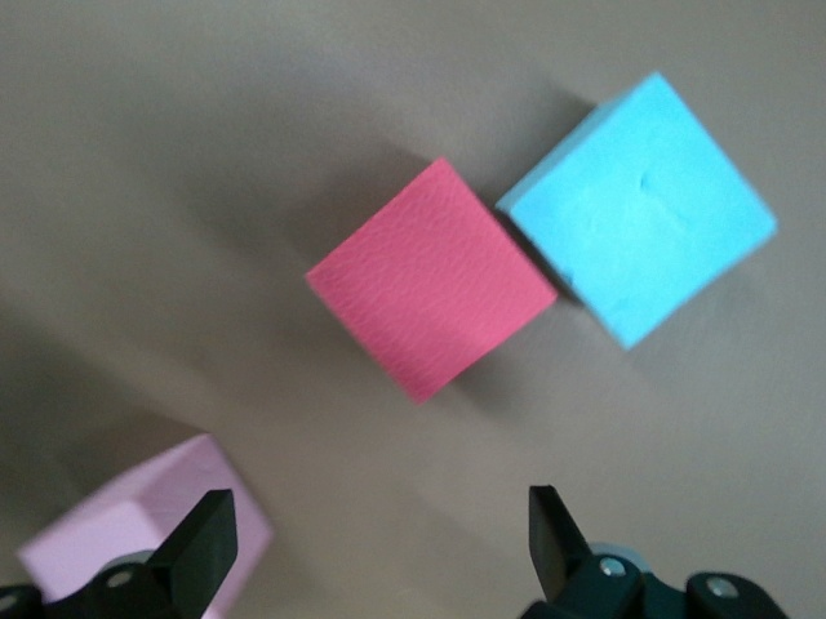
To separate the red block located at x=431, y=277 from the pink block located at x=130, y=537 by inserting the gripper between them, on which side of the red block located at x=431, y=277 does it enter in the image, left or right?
Left.
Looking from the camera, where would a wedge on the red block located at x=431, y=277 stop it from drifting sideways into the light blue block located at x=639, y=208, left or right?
Right.
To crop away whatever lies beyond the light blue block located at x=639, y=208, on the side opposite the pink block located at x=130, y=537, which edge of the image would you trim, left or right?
Right.
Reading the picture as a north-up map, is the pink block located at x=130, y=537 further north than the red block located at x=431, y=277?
No.
